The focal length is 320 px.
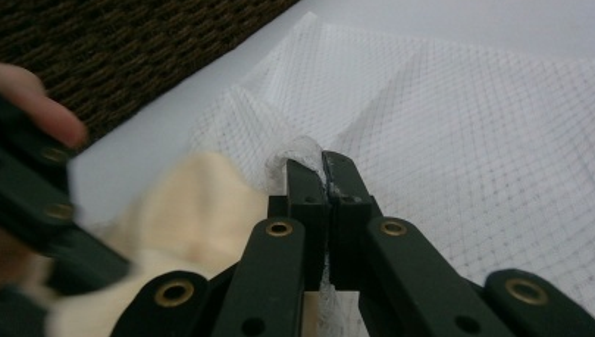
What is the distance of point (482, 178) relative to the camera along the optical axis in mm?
173

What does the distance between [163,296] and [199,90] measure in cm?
26.9

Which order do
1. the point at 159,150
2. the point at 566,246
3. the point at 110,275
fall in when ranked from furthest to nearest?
the point at 159,150
the point at 566,246
the point at 110,275

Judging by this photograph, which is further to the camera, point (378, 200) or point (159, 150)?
point (159, 150)

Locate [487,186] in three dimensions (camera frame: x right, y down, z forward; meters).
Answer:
(0.101, 0.009, 0.169)

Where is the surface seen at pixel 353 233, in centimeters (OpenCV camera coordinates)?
(1.4, 1.6, 7.9)

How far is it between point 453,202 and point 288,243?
0.130m

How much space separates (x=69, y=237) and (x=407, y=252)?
0.095m

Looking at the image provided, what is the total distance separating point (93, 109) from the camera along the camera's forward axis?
26.0cm

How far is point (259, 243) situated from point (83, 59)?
0.255 m

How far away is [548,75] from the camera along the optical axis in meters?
0.214

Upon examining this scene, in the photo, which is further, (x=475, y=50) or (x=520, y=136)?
(x=475, y=50)

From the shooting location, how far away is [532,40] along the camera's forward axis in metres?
0.244

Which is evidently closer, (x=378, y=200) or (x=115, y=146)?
(x=378, y=200)

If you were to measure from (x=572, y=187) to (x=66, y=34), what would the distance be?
1.084 feet

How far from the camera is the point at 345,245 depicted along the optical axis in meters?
0.079

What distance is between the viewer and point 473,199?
16.6 cm

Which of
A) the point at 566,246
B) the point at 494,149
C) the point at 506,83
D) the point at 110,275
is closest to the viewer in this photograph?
the point at 110,275

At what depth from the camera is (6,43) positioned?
0.688 ft

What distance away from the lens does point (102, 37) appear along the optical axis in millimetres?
246

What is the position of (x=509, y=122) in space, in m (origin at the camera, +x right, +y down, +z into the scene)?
(0.131, -0.028, 0.195)

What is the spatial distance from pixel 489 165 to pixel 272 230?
0.155m

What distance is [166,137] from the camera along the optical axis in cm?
25.8
